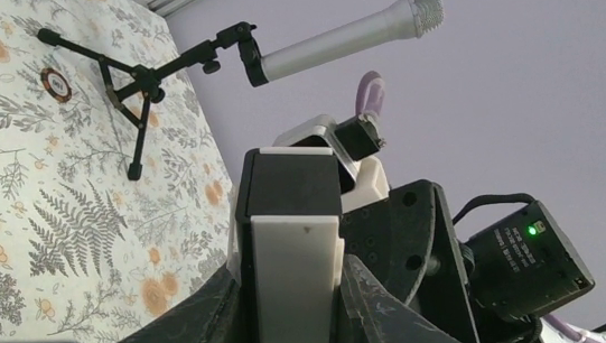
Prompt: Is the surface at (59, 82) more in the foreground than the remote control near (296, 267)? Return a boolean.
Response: False

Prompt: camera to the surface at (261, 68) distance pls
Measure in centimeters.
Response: 57.1 centimeters.

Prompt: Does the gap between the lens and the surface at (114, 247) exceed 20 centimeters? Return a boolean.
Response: True

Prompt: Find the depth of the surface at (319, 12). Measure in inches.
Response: 35.3 inches.

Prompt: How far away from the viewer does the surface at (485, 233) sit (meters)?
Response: 0.285 meters.

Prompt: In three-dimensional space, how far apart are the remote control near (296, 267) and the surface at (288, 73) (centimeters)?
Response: 49.4 centimeters.

